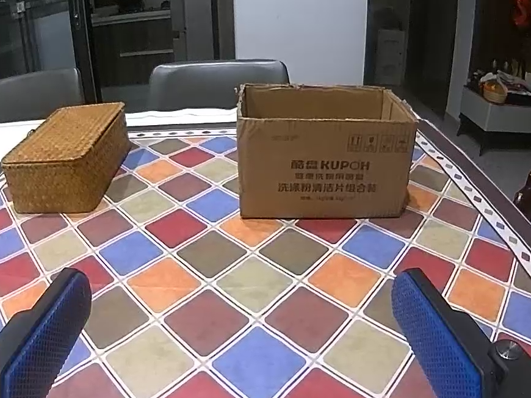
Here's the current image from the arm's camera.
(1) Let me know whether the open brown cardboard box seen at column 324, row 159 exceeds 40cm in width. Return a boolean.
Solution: false
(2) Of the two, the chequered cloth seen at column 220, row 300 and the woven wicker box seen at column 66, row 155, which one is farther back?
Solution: woven wicker box
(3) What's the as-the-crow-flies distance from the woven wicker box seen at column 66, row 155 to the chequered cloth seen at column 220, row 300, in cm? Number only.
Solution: 30.8
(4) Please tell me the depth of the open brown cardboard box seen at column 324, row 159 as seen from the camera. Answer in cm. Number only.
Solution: 46.4
